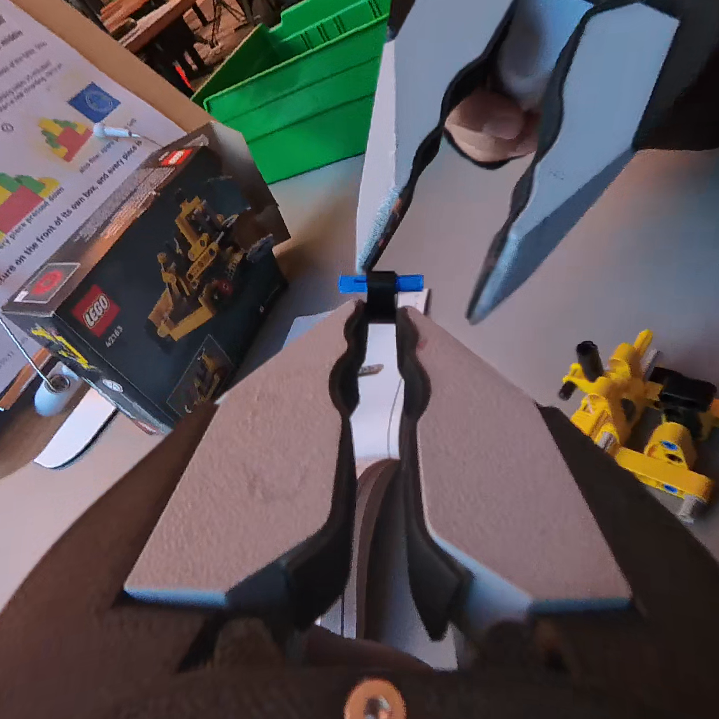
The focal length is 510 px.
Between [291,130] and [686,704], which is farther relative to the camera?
[291,130]

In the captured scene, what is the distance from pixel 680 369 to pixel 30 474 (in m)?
0.440

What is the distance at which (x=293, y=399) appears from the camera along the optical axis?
97 millimetres

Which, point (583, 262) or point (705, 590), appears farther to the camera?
point (583, 262)

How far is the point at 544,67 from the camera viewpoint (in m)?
0.172

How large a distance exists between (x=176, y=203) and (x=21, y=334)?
4.88 inches

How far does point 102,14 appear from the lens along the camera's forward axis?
474.1 cm

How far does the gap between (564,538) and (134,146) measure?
0.429 metres

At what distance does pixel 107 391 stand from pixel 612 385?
266 mm

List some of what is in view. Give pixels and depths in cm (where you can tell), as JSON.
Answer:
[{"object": "partly built yellow lego assembly", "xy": [651, 420]}, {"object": "small black lego beam", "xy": [381, 293], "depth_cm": 14.4}, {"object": "lego box", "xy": [155, 293], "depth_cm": 29.7}]

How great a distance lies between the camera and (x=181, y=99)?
437mm

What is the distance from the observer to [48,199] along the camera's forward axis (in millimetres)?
355

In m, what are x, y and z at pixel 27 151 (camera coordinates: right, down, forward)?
(-0.224, -0.141, 0.357)

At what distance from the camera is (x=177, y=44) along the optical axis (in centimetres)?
210.7

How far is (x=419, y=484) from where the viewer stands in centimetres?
7.9

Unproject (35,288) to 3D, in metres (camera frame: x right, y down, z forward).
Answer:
(-0.163, -0.036, 0.267)

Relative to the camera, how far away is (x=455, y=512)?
74 mm
